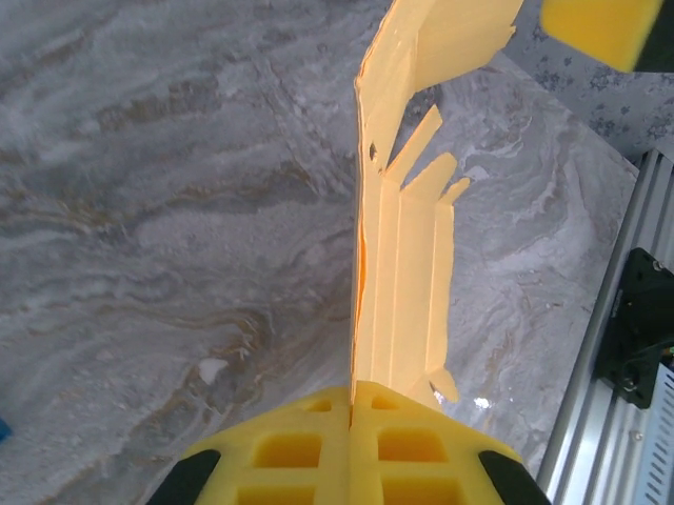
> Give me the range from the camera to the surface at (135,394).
297 mm
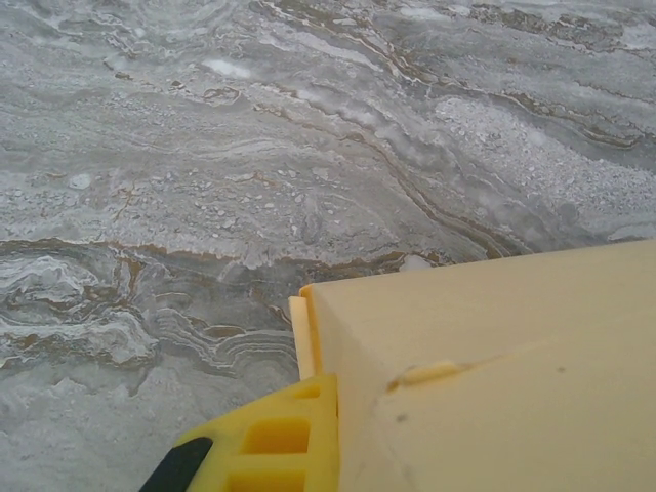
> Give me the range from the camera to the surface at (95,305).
177 mm
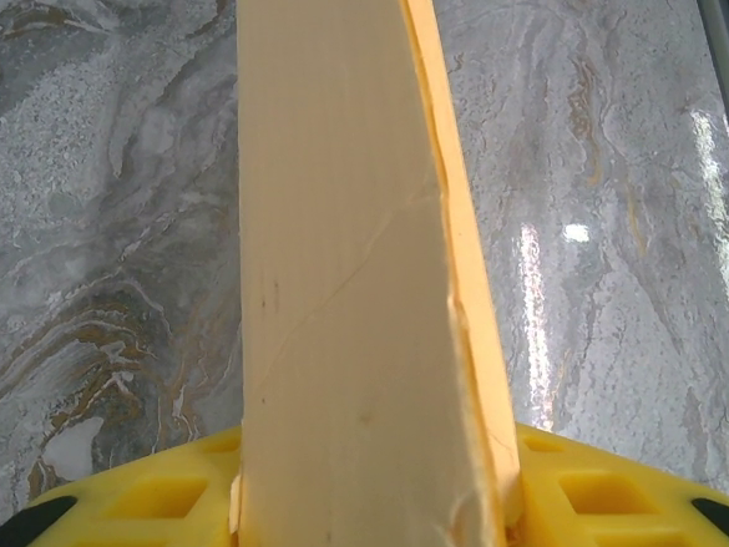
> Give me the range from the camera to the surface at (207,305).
195 mm
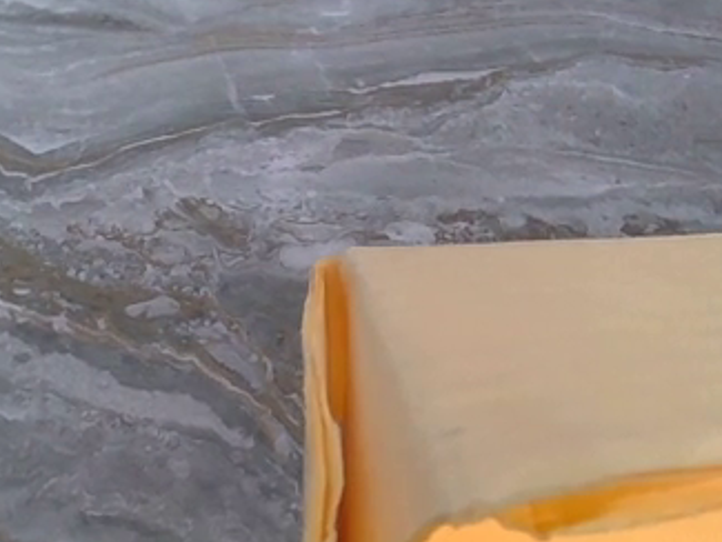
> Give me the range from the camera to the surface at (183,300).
276 mm
